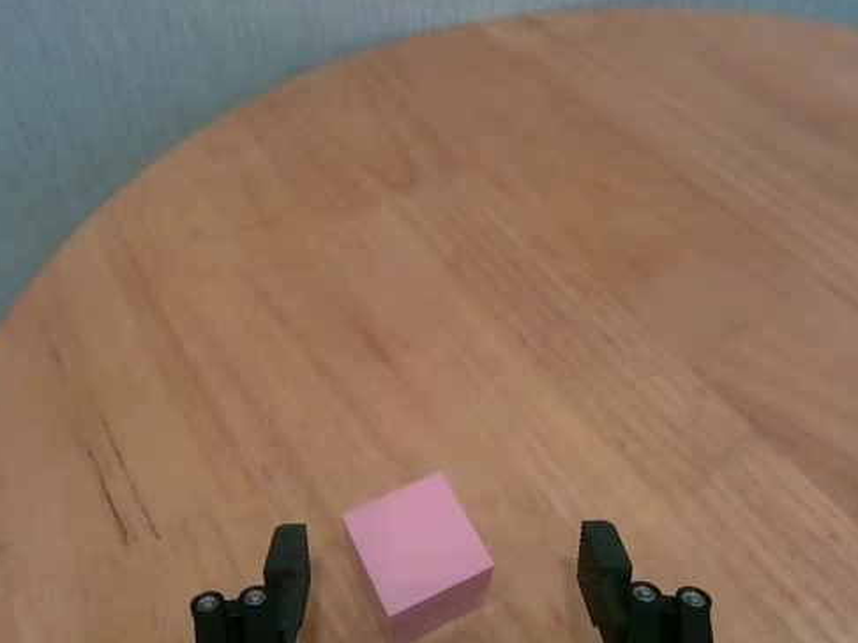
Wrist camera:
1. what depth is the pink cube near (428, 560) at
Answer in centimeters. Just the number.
17.3
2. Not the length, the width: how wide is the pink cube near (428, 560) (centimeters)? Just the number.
2.9
